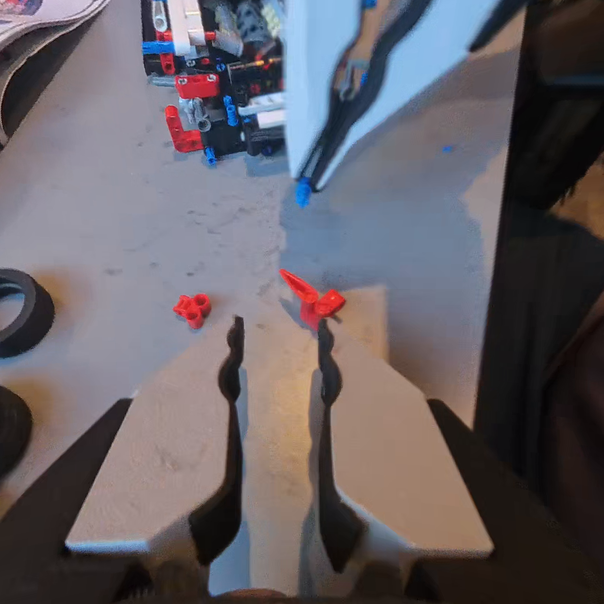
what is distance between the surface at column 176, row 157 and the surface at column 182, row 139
1.2 cm
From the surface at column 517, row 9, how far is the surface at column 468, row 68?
17.0 cm
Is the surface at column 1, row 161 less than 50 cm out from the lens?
yep
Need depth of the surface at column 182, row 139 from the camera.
23.7 cm
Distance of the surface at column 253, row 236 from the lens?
21.3 cm
